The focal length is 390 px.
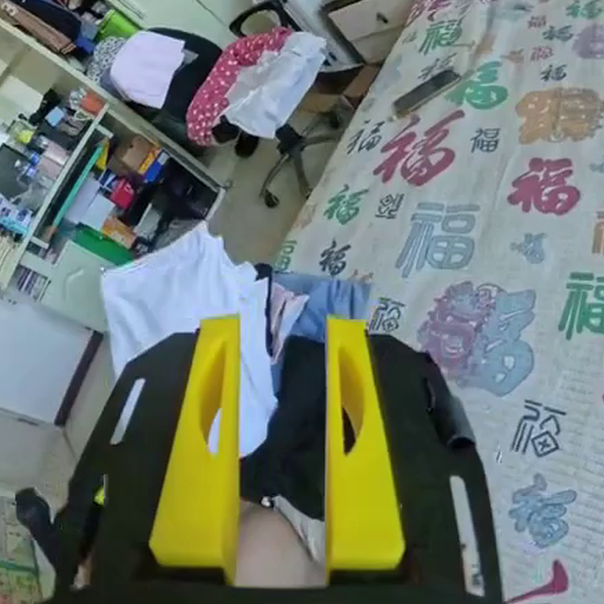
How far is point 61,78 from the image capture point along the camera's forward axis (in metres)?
1.518

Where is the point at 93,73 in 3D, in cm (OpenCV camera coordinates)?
(-97.9, -111.6, 154.6)

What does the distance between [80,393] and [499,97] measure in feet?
8.517

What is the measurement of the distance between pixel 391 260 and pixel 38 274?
1.749 metres

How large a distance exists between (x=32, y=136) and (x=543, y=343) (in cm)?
223.5

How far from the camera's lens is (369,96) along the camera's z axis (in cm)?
90.0

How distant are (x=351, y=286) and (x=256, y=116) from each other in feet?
2.525

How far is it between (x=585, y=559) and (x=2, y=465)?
2.131 metres

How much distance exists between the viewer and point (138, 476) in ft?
0.219

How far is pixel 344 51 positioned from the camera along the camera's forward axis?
1590 mm

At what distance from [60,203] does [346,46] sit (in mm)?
1522

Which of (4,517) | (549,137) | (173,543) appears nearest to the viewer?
(173,543)

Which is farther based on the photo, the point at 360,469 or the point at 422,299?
the point at 422,299

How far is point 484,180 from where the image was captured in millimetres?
583

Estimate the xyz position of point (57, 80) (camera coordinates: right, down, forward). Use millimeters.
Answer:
(-1189, -1125, 1544)

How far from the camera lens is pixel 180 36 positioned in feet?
4.367

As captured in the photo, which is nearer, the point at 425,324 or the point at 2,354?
the point at 425,324

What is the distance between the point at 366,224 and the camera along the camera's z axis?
70.4cm

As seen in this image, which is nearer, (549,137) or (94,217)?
(549,137)

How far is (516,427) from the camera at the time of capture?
0.391 metres

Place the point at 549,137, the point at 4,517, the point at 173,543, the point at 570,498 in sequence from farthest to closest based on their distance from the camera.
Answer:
the point at 4,517 > the point at 549,137 > the point at 570,498 > the point at 173,543

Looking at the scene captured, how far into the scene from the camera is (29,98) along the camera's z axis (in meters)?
1.666

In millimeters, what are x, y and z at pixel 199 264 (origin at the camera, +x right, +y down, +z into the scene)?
(-143, -54, 537)
